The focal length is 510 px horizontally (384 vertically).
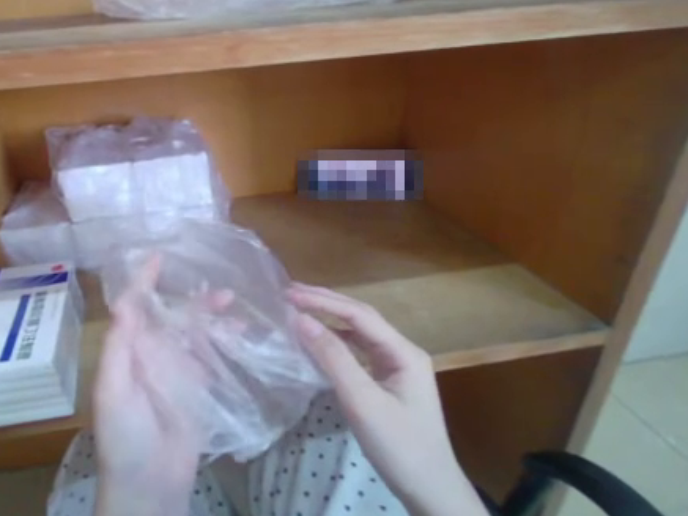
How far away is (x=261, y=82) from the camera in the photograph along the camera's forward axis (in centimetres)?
58.5

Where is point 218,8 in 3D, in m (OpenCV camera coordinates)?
(-0.078, -0.219, 0.301)

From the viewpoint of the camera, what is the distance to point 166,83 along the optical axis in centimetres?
55.1

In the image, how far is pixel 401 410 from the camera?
11.84 inches

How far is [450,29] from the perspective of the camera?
25.9 cm

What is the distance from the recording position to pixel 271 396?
33.0cm

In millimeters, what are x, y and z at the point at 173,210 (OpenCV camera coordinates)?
(-172, -57, 512)

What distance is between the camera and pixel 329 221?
67.1 cm

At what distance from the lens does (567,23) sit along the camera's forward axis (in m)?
0.29

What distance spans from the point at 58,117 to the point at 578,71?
516mm

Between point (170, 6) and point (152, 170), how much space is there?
22.7cm

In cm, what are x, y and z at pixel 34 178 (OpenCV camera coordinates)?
(-36.9, -11.3, 55.0)

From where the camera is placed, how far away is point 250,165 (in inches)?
26.39

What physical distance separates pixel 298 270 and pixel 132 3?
386mm

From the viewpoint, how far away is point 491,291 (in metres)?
0.55

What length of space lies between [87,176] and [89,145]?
0.05 metres

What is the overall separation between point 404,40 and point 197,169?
0.29m
